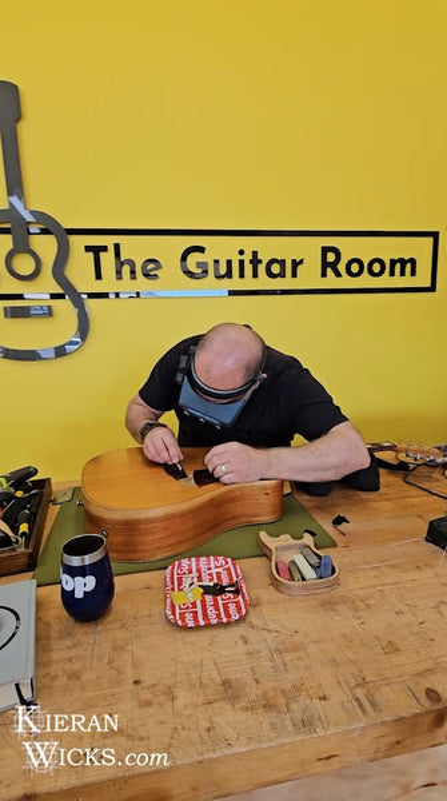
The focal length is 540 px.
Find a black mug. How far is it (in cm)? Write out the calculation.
Pixel: (86, 577)
Opposite edges: (86, 534), (86, 621)
Apparent size = 621 - 534 = 87 px
Actual size ~ 12.6 cm
Distance from the camera = focal length * actual size / apparent size = 540 * 12.6 / 87 = 78.2 cm
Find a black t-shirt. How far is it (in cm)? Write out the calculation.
Pixel: (262, 410)
Opposite edges: (139, 394), (344, 415)
Apparent size = sqrt((344 - 139)**2 + (415 - 394)**2) = 206 px
Actual size ~ 51.6 cm
Distance from the camera = focal length * actual size / apparent size = 540 * 51.6 / 206 = 135.3 cm
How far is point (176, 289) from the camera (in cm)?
178.0
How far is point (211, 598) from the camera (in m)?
0.826
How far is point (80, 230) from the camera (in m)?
1.670
